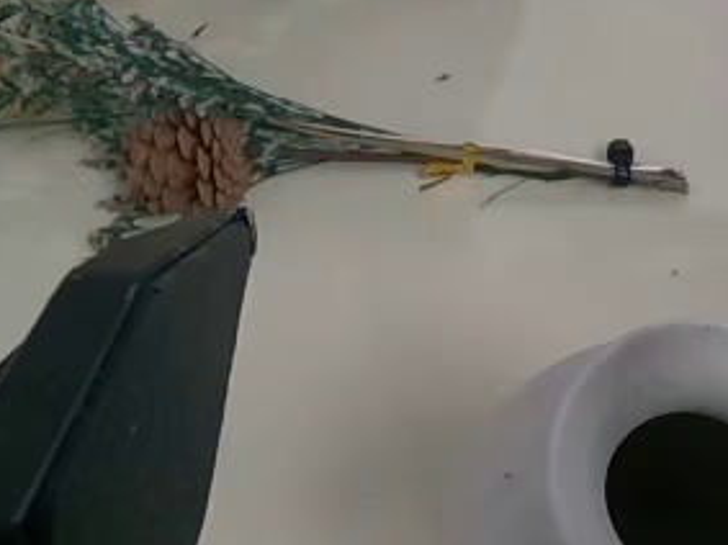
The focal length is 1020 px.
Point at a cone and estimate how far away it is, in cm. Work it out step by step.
Position in the image: (183, 158)
Opposite edges: (127, 161), (248, 161)
Size in pixels = 248 - 127 = 121 px
Real size: about 3.7 cm
Depth = focal length * real size / size in pixels = 1020 * 3.7 / 121 = 31.2 cm
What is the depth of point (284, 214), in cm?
32.8
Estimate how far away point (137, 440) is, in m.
0.07
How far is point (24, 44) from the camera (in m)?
0.31
